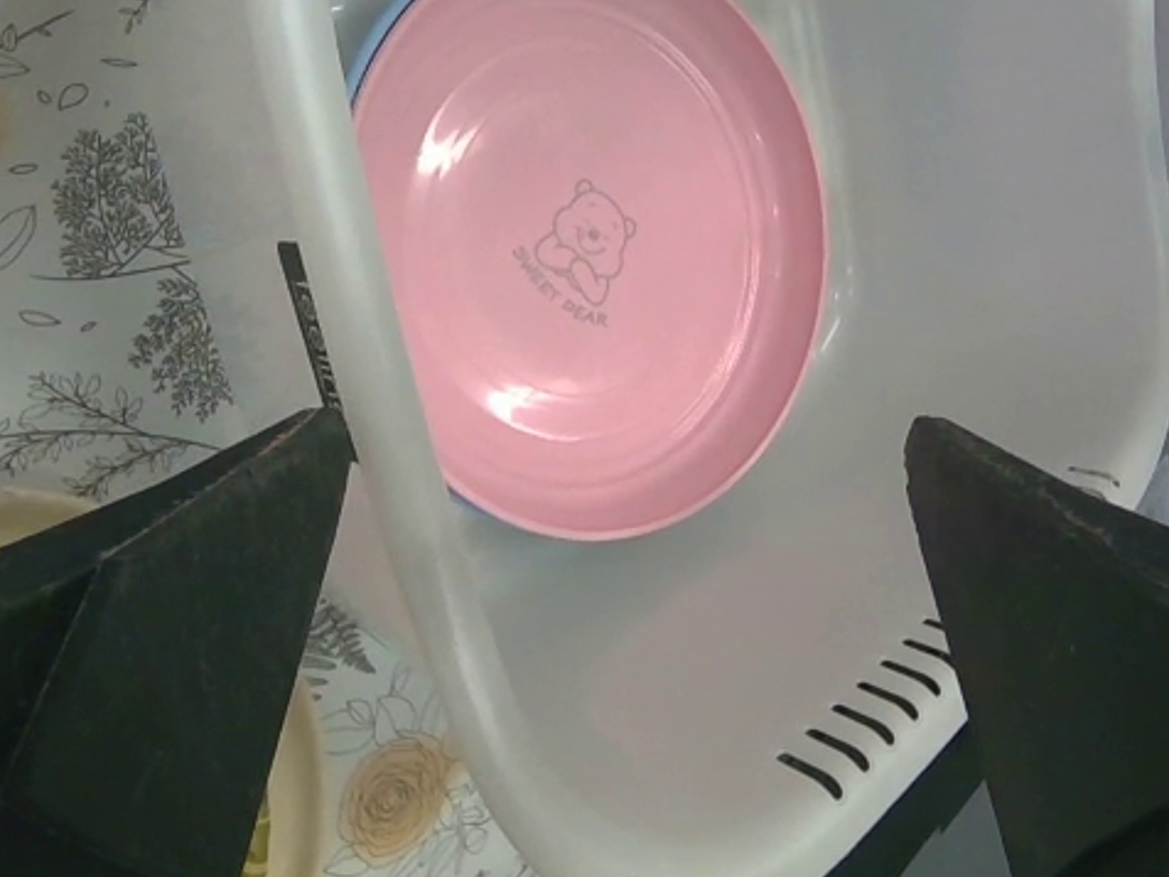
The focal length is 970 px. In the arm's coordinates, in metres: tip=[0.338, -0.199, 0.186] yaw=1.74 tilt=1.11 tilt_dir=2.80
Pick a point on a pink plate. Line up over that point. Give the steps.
Pink plate: pixel (583, 131)
Spot straight below the gripper: (210, 385)
Offset right in the image ~ 0.116 m
Offset up in the image ~ 0.085 m
Image right, in the arm's axes = (cos(yaw), sin(yaw)) = (cos(1.74), sin(1.74)) = (-0.168, 0.986)
Image up, in the arm's axes = (-sin(yaw), cos(yaw)) = (-0.986, -0.168)
Move = offset right * image right + offset up * image up = 0.116 * (-0.168, 0.986) + 0.085 * (-0.986, -0.168) = (-0.103, 0.100) m
Goal = tip + move = (0.338, -0.199) + (-0.103, 0.100) = (0.235, -0.099) m
Distance to move = sqrt((-0.103)**2 + 0.100**2) = 0.144 m
Already lined up (within 0.02 m)? 0.144 >= 0.02, so no
